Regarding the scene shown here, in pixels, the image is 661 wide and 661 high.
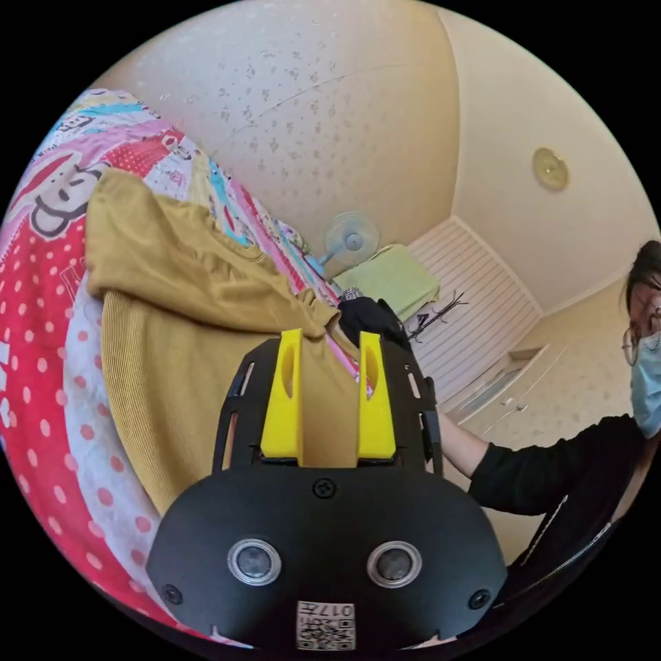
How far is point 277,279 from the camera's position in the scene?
46.4 cm

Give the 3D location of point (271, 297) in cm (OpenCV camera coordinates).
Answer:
(-11.4, -7.7, 34.5)

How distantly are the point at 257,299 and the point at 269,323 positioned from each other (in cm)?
5.2

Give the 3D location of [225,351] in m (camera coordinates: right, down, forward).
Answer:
(-0.110, 0.013, 0.182)

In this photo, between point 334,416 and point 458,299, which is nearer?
point 334,416

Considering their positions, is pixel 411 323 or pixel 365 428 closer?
pixel 365 428

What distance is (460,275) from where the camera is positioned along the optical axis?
2.541 meters

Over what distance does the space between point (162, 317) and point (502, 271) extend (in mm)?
3747

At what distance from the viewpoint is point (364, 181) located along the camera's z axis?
1.528m

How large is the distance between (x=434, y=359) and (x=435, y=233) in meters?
2.107

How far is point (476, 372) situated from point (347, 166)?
9.714 feet

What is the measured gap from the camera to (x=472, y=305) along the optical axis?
2.433 metres

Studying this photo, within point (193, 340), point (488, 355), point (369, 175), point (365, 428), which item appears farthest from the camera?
point (488, 355)

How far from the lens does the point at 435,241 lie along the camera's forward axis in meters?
2.732

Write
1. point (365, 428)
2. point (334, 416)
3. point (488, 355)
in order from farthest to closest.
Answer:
point (488, 355), point (334, 416), point (365, 428)

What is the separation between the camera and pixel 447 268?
2.616 meters

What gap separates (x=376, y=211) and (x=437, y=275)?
4.592 feet

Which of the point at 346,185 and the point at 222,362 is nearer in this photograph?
the point at 222,362

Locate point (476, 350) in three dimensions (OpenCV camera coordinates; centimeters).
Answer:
(206.1, 16.6, 236.3)

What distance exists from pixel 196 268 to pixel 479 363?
3.155 m

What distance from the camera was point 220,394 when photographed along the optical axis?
0.477ft

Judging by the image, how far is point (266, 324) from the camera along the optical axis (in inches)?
10.57

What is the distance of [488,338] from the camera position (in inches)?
91.24
